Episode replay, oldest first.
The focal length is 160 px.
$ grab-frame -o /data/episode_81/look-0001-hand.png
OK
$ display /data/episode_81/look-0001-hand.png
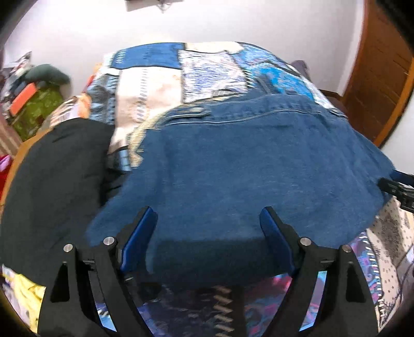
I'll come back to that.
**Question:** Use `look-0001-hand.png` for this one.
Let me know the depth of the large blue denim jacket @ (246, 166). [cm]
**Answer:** 15.7 centimetres

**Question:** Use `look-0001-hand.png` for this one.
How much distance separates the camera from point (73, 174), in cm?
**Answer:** 13.9 centimetres

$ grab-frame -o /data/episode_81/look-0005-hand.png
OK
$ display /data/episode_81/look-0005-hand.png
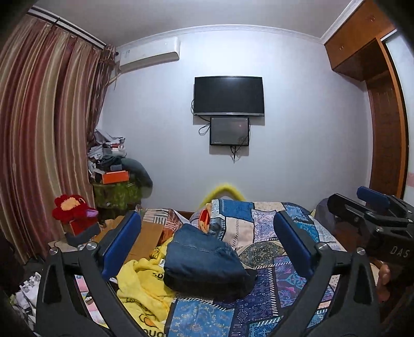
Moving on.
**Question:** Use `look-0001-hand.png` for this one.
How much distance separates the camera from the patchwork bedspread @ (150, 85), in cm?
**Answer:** 31.8 centimetres

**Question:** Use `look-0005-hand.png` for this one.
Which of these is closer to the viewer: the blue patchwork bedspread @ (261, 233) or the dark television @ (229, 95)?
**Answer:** The blue patchwork bedspread

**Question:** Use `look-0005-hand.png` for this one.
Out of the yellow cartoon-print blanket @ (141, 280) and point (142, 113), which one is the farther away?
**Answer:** Point (142, 113)

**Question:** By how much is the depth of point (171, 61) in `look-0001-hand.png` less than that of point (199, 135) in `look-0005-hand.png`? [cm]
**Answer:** 125.7 centimetres

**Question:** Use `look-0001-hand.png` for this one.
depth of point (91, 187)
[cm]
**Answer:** 14.6 centimetres

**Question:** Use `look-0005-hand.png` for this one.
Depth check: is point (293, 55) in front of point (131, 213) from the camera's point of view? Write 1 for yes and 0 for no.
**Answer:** 0

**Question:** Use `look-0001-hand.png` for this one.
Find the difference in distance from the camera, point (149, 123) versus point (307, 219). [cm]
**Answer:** 12.3 centimetres

